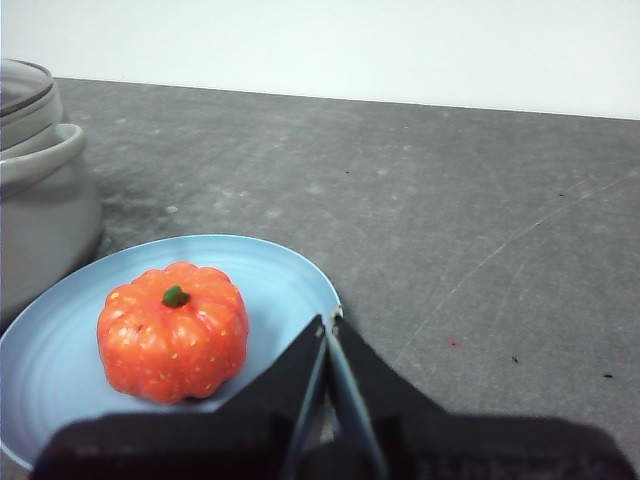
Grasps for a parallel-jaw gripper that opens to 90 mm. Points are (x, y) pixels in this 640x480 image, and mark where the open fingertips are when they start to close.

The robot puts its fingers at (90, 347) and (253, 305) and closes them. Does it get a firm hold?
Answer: Yes

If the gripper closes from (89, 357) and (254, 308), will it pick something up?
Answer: Yes

